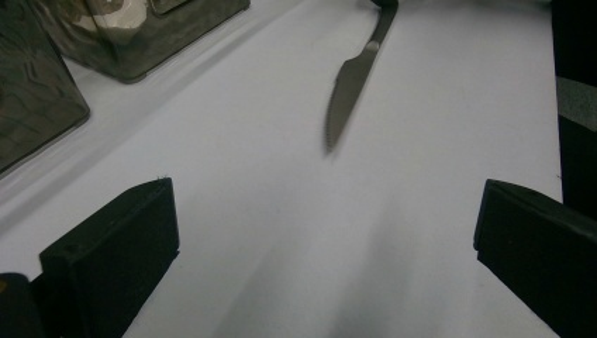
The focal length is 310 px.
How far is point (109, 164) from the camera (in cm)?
16.4
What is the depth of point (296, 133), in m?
0.19
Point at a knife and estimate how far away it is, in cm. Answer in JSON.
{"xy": [349, 90], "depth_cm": 22.0}
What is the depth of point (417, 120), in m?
0.20
